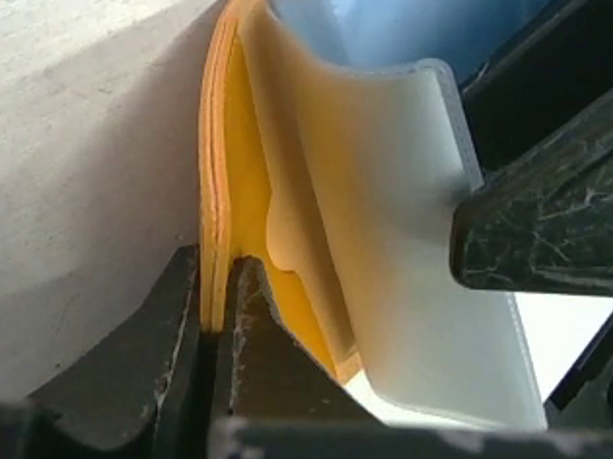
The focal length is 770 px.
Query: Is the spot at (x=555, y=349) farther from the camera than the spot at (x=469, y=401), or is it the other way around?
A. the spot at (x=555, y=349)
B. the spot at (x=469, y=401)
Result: A. the spot at (x=555, y=349)
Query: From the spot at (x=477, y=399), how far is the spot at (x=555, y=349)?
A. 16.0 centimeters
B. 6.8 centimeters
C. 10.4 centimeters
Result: A. 16.0 centimeters
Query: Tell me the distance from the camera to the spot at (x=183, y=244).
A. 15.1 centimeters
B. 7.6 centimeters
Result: A. 15.1 centimeters
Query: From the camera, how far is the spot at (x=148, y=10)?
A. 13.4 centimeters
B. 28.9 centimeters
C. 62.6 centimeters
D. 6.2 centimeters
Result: A. 13.4 centimeters
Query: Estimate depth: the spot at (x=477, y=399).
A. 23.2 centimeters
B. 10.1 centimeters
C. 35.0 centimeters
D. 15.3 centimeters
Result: D. 15.3 centimeters
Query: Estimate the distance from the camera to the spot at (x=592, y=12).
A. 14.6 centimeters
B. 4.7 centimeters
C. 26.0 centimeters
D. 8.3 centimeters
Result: A. 14.6 centimeters
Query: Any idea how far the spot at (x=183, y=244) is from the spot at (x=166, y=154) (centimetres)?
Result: 1.9 centimeters
